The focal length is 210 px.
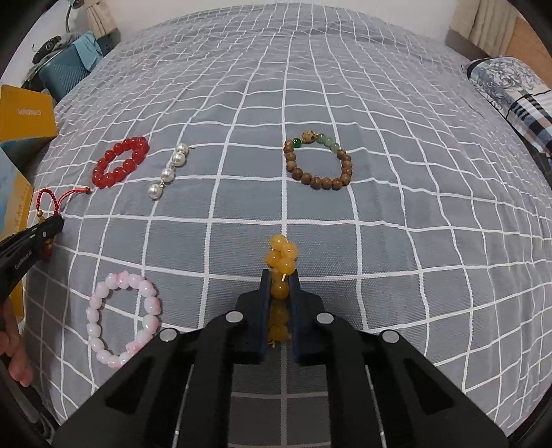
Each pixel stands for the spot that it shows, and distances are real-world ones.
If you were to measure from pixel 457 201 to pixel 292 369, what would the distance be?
0.200 metres

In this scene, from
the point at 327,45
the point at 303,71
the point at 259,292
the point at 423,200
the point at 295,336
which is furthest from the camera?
the point at 327,45

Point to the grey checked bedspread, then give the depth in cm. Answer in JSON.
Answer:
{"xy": [397, 114], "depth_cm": 21.2}

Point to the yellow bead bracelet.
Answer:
(280, 261)

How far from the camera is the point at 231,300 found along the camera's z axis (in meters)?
0.117

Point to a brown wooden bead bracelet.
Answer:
[318,164]

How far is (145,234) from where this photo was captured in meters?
0.133

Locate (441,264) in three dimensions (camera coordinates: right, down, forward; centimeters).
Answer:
(12.0, 3.0, 12.6)

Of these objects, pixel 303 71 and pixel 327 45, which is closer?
pixel 303 71

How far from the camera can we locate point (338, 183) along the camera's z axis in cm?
15.1

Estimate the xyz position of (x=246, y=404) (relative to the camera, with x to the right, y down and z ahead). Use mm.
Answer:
(-20, 101, 86)

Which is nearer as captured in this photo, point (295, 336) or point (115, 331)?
point (295, 336)

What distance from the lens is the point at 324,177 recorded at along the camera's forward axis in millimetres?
153

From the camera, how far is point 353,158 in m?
0.167

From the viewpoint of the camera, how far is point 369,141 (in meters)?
0.178

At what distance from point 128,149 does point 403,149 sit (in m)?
0.290

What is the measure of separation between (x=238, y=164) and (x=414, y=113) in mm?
249

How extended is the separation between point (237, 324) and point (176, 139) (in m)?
0.182

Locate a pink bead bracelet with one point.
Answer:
[120, 317]

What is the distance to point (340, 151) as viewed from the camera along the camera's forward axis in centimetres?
16.8

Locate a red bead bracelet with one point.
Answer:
(120,161)

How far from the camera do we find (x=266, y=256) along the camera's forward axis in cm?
12.6
